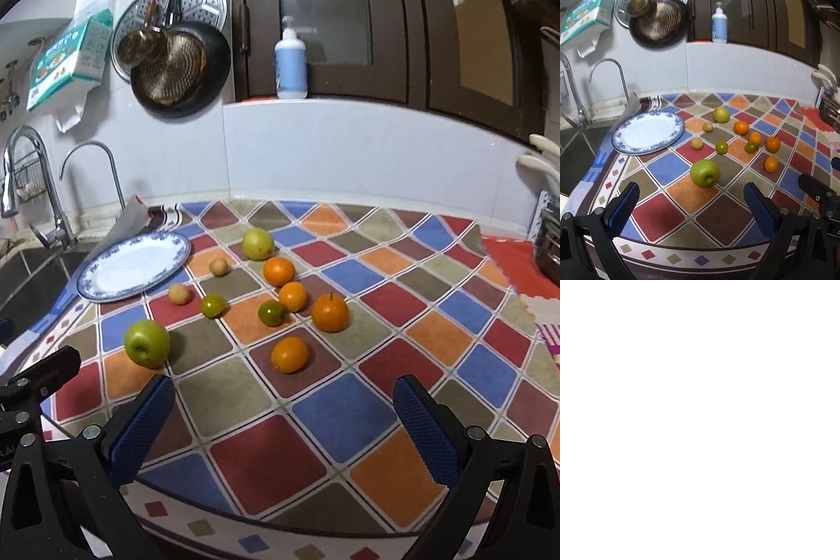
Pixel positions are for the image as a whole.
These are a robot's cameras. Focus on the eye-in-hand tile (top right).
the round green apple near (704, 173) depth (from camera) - 0.204 metres
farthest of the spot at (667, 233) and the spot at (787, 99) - The spot at (787, 99)
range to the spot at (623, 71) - 0.434 metres
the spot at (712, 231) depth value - 0.162 metres
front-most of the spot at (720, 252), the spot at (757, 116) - The spot at (720, 252)
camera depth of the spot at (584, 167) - 0.275 metres
